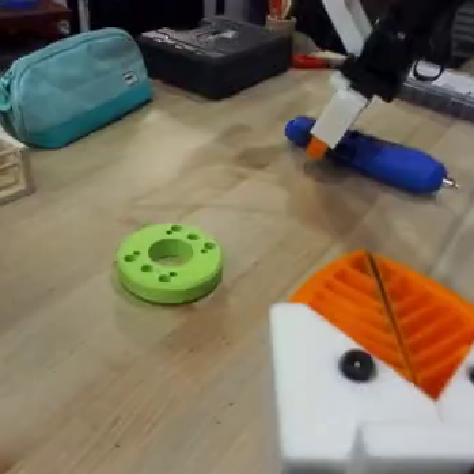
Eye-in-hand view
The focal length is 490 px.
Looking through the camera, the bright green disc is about 44 cm away.
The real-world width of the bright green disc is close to 8 cm.
